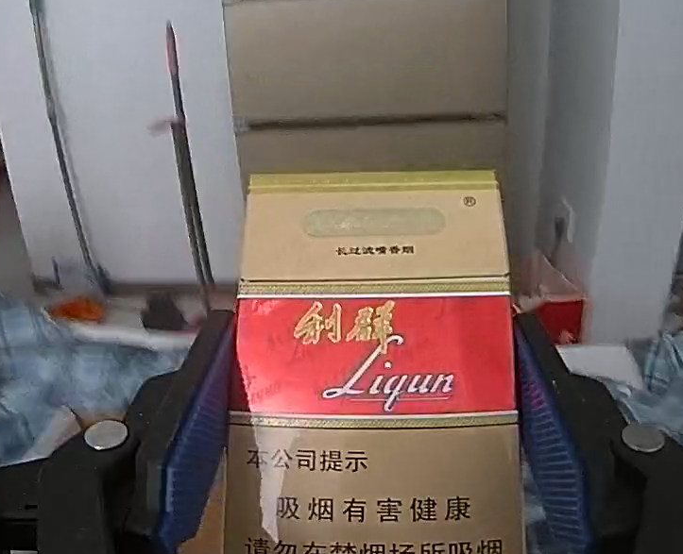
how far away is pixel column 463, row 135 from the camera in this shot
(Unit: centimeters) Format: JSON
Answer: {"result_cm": 105.1}
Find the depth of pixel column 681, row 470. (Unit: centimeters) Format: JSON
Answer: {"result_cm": 6.8}
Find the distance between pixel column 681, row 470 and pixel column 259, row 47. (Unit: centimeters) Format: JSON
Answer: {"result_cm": 103.5}
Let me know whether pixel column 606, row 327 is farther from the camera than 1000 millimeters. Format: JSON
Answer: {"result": true}
